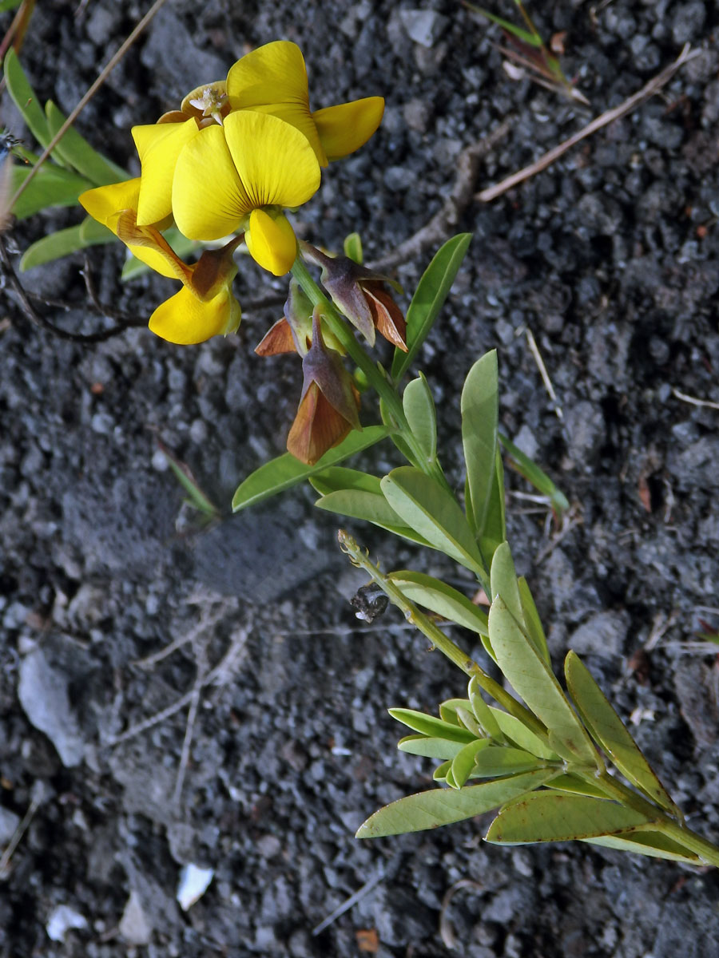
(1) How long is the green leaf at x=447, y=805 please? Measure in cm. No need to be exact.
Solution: 3
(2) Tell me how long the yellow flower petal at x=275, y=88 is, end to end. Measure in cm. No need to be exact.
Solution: 2
